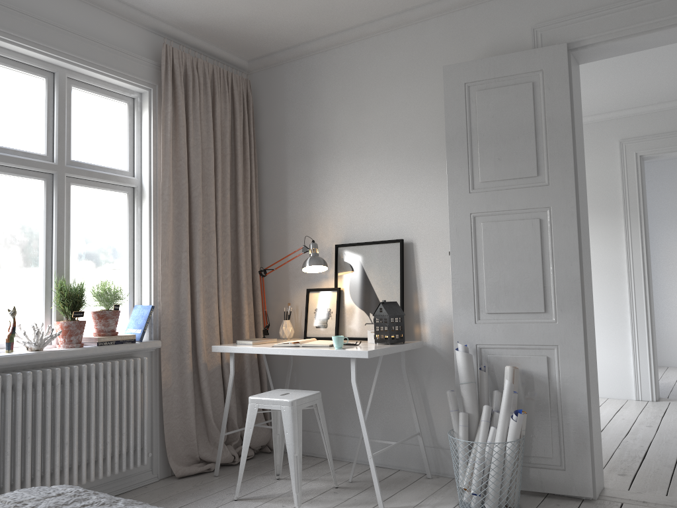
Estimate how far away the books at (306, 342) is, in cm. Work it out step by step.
Edges: (273, 344), (333, 343)
Physical size ≈ 34.5 cm
Apparent size = √((333 - 273)² + (344 - 343)²) = 60 px
Focal length ≈ 590 px
Depth = focal length × physical size / apparent size = 590 × 34.5 / 60 = 339.2 cm
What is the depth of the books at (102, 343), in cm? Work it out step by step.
Edges: (82, 342), (136, 341)
Physical size ≈ 29.6 cm
Apparent size = √((136 - 82)² + (342 - 341)²) = 54 px
Depth = focal length × physical size / apparent size = 590 × 29.6 / 54 = 323.4 cm
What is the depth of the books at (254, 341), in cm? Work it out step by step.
Edges: (236, 342), (277, 340)
Physical size ≈ 25.7 cm
Apparent size = √((277 - 236)² + (342 - 340)²) = 41 px
Depth = focal length × physical size / apparent size = 590 × 25.7 / 41 = 369.8 cm
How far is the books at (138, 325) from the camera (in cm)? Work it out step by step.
Edges: (149, 305), (136, 341)
Physical size ≈ 22.6 cm
Apparent size = √((149 - 136)² + (341 - 305)²) = 38 px
Depth = focal length × physical size / apparent size = 590 × 22.6 / 38 = 350.9 cm
